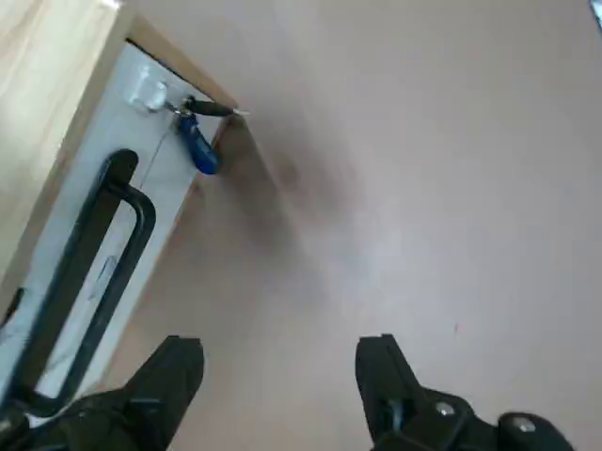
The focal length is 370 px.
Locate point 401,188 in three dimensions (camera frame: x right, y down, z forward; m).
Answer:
(0.098, -0.041, 0.365)

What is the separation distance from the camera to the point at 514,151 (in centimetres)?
35.3

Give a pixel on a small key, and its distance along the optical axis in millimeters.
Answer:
[199,153], 312 millimeters

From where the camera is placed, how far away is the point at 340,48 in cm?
35.2

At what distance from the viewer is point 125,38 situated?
17.3cm

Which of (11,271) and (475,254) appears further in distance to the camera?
(475,254)

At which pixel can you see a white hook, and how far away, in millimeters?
(151, 93), 212 millimeters

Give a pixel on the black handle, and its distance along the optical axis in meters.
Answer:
(87, 273), 0.244 meters

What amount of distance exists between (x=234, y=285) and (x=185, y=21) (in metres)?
0.272

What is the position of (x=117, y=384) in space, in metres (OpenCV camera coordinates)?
(-0.214, 0.178, 0.413)

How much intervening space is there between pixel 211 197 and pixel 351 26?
218 millimetres

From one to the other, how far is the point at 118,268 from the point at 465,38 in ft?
1.178

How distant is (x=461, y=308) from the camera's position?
0.376 meters

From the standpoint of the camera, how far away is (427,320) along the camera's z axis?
1.247ft

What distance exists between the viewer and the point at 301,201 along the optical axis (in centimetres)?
37.3

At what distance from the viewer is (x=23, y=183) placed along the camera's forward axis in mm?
173

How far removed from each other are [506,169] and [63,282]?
38.5 cm

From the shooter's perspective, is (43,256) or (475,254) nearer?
(43,256)

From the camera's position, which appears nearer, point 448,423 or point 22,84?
point 448,423

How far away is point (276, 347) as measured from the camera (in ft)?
1.294
